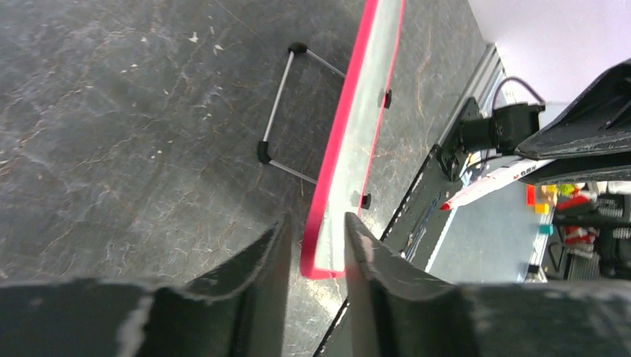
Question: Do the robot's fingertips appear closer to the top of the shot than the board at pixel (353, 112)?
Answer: nope

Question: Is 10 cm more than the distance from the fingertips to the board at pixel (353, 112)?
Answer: yep

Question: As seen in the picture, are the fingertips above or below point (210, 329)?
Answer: above

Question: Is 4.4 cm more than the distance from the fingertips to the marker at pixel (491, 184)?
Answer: nope

